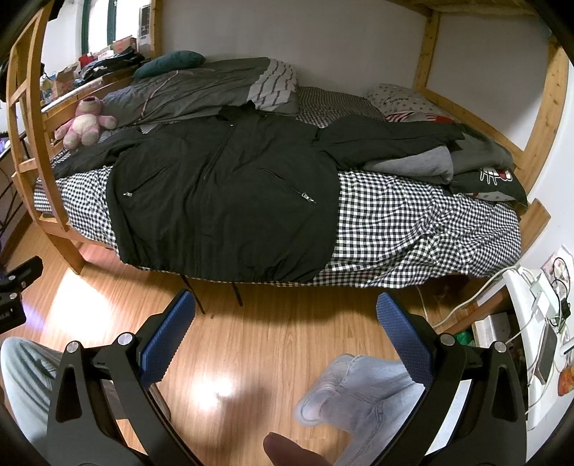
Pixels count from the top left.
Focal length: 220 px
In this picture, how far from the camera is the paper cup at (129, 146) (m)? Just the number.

No paper cup in this image

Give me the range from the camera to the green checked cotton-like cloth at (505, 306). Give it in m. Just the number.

No green checked cotton-like cloth in view

